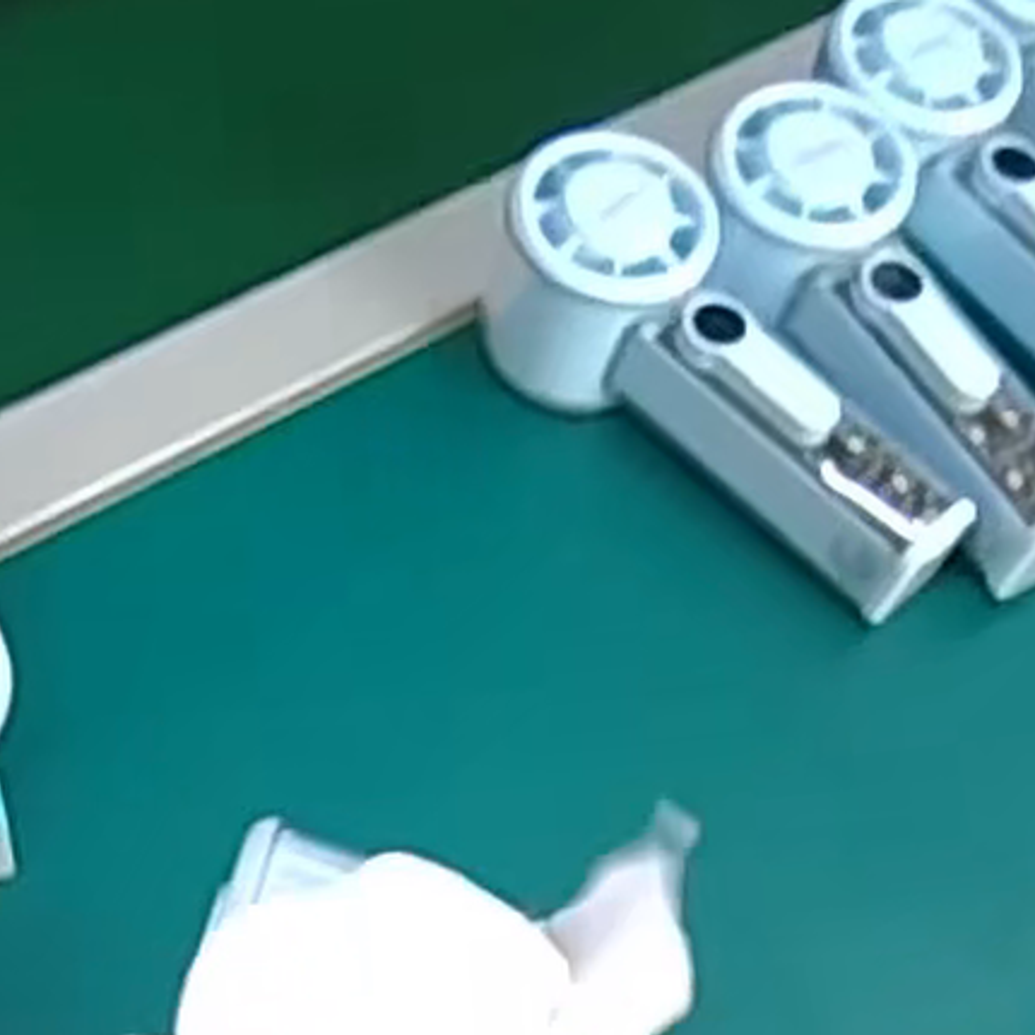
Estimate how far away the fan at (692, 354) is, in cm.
52.5
